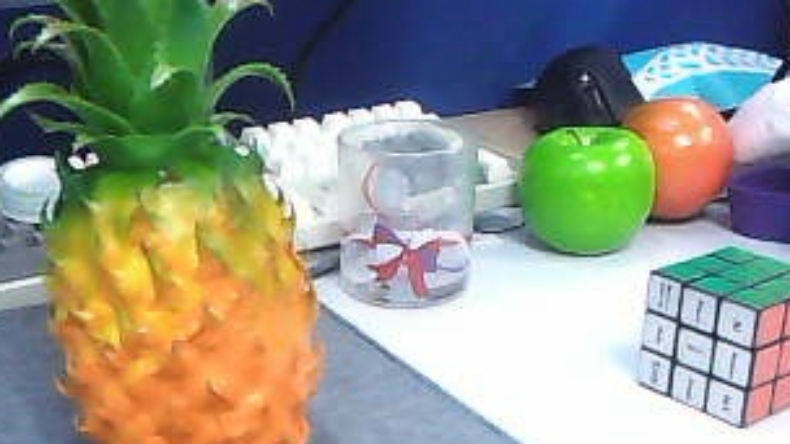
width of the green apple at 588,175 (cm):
7.7
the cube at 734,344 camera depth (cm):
51.3
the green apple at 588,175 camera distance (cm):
69.4
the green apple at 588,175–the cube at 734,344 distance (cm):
20.5
